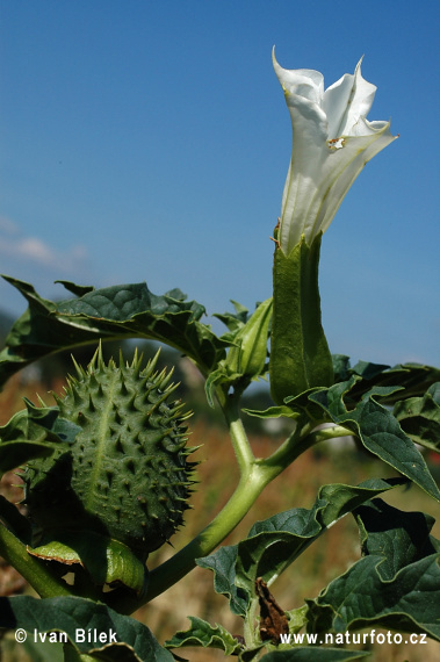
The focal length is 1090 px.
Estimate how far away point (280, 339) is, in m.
0.27
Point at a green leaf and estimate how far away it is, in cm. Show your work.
Pixel: (282, 541)
Edges: (215, 588), (401, 479)
Size in pixels = sqrt((401 - 215)**2 + (588 - 479)**2) = 216 px
Real size ~ 5.0 cm
Distance from the camera = focal length * real size / size in pixels = 1090 * 5.0 / 216 = 25.2 cm
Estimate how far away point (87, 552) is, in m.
0.25
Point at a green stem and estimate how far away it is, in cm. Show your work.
Pixel: (238, 434)
Edges: (229, 397), (246, 470)
Size in pixels = sqrt((246 - 229)**2 + (470 - 397)**2) = 75 px
Real size ~ 2.0 cm
Distance from the camera = focal length * real size / size in pixels = 1090 * 2.0 / 75 = 29.1 cm
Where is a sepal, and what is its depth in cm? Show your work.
Pixel: (297, 324)
Edges: (297, 394), (303, 237)
Size in pixels = sqrt((303 - 297)**2 + (394 - 237)**2) = 157 px
Real size ~ 3.8 cm
Distance from the camera = focal length * real size / size in pixels = 1090 * 3.8 / 157 = 26.4 cm
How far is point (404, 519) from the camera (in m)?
0.26
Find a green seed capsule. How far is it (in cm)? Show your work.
Pixel: (115, 460)
Edges: (101, 532), (136, 353)
Size in pixels = sqrt((136 - 101)**2 + (532 - 353)**2) = 182 px
Real size ~ 4.3 cm
Distance from the camera = focal length * real size / size in pixels = 1090 * 4.3 / 182 = 25.8 cm
